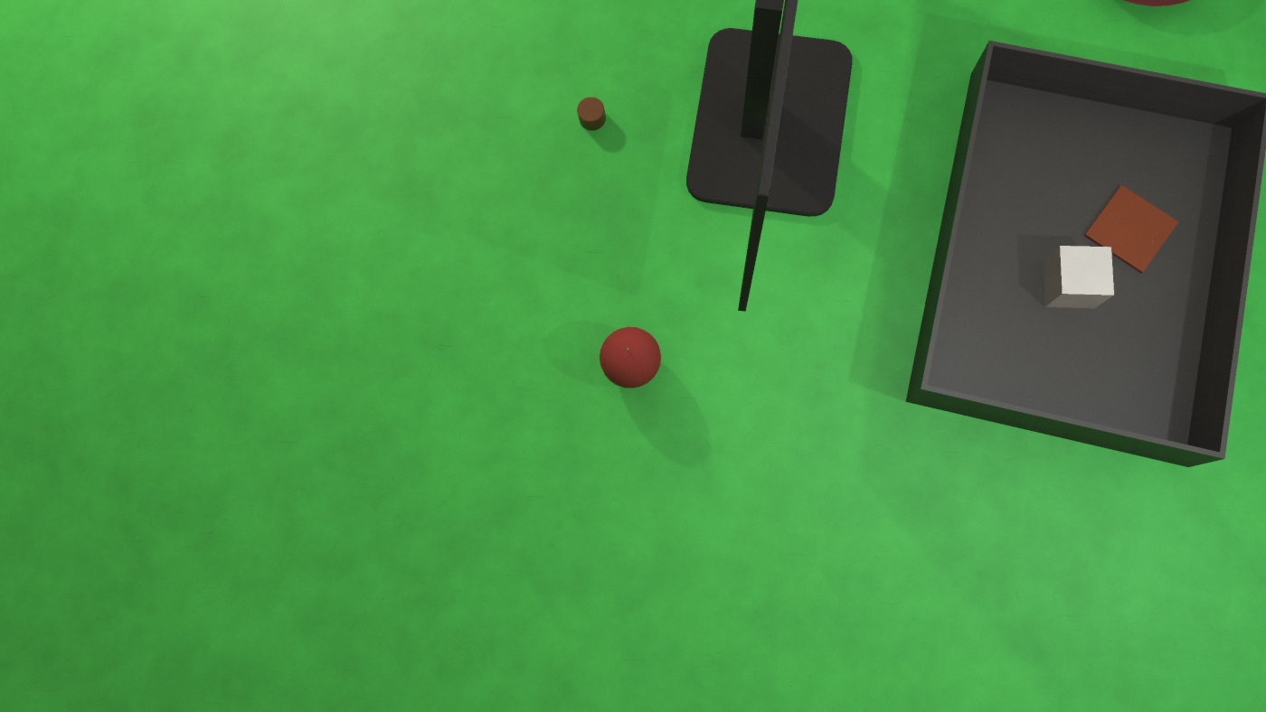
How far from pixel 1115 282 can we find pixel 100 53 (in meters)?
1.234

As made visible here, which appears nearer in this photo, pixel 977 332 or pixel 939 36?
pixel 977 332

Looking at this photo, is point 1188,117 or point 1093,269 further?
point 1188,117

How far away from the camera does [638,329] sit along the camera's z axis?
1088 mm

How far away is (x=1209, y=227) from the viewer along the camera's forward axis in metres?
1.121

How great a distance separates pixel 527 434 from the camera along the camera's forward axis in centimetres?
111.7

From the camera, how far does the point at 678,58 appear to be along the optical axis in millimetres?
1206

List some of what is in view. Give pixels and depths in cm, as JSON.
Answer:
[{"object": "cube", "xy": [1078, 276], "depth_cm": 106.3}, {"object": "monitor", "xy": [800, 129], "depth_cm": 116.6}]

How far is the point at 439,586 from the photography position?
3.563 ft

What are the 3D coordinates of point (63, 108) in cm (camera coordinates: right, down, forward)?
(-69.8, -30.3, 123.8)

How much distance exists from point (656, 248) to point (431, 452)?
342mm

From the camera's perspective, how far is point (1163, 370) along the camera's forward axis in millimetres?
1089

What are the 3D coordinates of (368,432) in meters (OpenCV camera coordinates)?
(-0.295, 0.085, 1.128)

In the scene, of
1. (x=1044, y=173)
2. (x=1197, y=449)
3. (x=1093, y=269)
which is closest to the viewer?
(x=1197, y=449)

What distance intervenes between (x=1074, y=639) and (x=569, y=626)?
522mm

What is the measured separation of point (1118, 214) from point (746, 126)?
0.424 meters

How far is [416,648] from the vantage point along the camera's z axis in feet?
3.521

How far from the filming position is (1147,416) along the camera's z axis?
1080 mm
